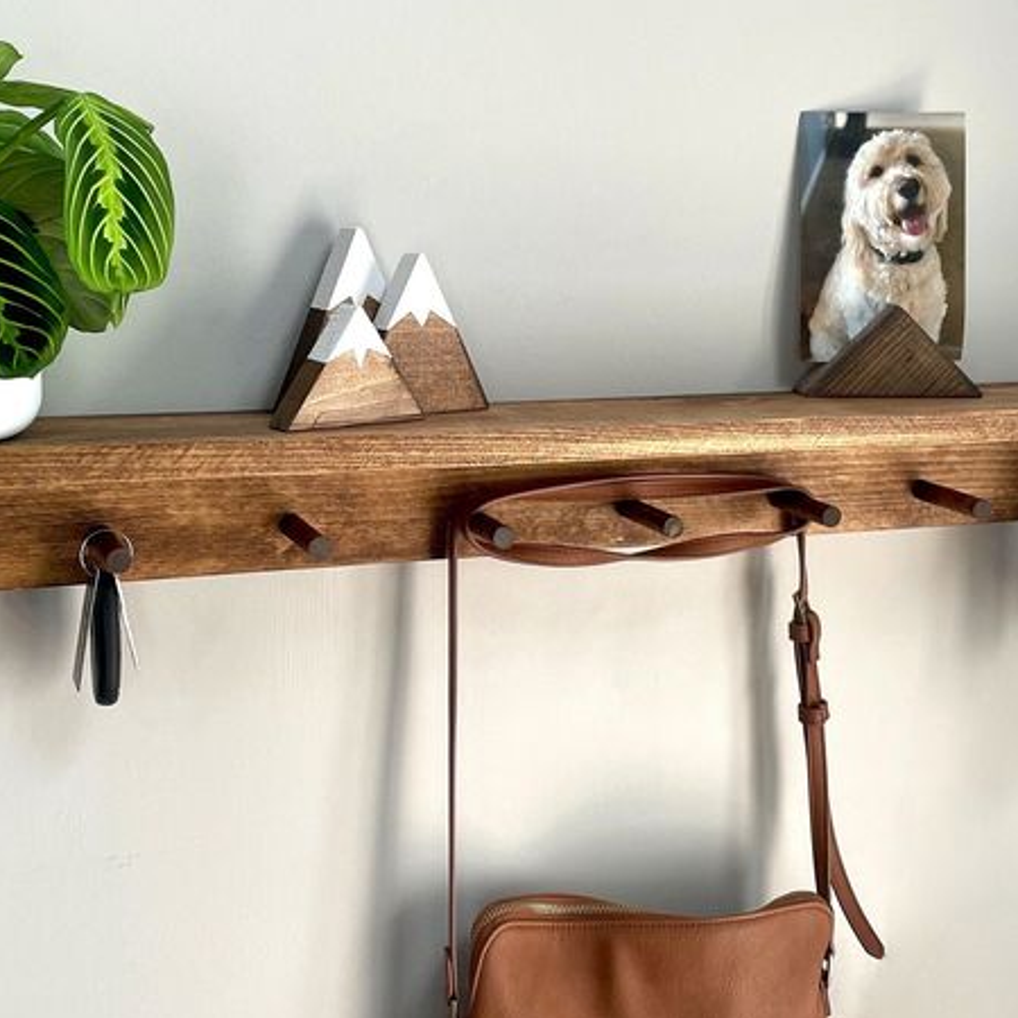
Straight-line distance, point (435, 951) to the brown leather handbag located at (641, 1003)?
Roughly 0.14 meters.
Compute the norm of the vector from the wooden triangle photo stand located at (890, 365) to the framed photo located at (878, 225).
Just about 0.09 meters.
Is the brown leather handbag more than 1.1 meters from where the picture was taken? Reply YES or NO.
YES
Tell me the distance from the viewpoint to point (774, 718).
Approximately 1.68 meters.
